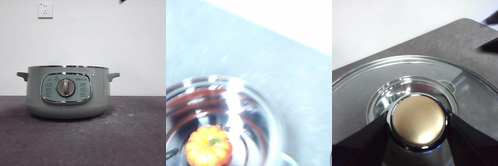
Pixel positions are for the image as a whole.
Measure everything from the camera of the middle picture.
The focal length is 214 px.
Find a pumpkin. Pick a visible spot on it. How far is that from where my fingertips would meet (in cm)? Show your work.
Where the fingertips would meet: pixel (256, 153), depth ≈ 13.4 cm
Pumpkin: pixel (208, 148), depth ≈ 35.3 cm
Ahead = object depth − fingertip depth = 35.3 − 13.4 = 21.9 cm
Right of the fingertips ≈ -7.9 cm
Down from the fingertips ≈ 3.3 cm
Straight-line distance = √(ahead² + right² + down²) = √(21.9² + (-7.9)² + 3.3²) = 23.5 cm
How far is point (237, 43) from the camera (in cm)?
63.5
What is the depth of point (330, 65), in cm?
61.7
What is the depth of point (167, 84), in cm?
54.2
